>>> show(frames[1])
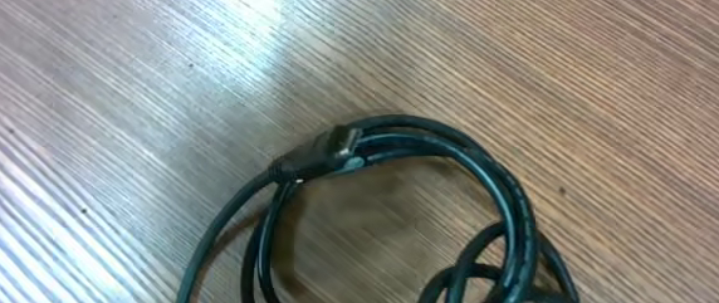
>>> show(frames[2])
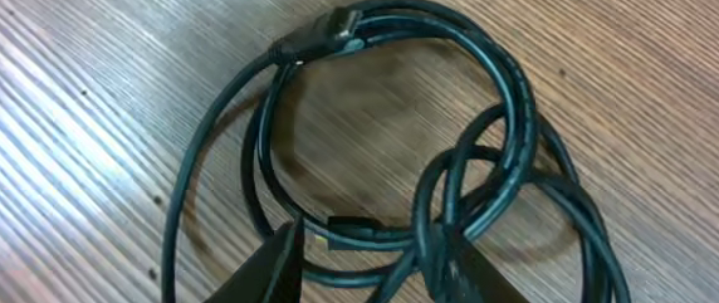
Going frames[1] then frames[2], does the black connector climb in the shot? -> yes
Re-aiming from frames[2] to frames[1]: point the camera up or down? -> up
